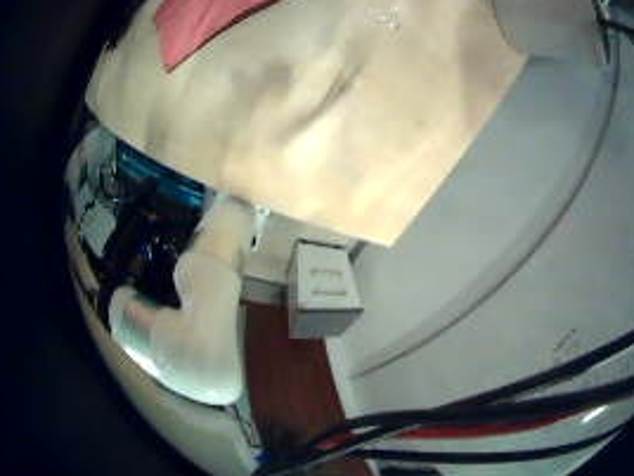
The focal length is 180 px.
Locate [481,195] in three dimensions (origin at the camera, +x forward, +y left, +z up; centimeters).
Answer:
(50.1, -66.3, 15.2)

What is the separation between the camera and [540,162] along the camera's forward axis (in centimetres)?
24.8

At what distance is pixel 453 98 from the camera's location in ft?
0.56

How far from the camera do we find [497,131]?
398 mm

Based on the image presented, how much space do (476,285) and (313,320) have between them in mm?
909

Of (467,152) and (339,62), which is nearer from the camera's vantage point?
(339,62)

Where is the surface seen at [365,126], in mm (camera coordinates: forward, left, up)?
(224, -63, 164)

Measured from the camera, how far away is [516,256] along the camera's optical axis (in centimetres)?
36.1

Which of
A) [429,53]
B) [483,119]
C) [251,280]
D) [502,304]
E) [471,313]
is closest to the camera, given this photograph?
[429,53]

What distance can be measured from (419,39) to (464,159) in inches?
28.53

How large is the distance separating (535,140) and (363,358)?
155.5 centimetres

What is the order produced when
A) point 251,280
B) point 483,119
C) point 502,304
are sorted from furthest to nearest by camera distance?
1. point 251,280
2. point 502,304
3. point 483,119

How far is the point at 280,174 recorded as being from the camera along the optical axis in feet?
0.91

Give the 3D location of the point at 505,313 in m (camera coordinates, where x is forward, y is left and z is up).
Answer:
(0.379, -0.612, -0.324)

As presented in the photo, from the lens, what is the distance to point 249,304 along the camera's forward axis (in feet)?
4.75

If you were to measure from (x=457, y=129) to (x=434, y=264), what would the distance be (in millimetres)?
667

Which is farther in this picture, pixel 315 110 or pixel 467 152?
pixel 467 152

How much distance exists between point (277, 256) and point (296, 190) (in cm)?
124.3

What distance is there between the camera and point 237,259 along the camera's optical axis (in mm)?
262

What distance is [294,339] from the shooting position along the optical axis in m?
1.36

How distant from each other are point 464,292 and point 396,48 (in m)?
0.81

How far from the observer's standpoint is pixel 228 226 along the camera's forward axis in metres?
0.27

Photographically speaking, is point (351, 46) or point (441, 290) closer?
point (351, 46)
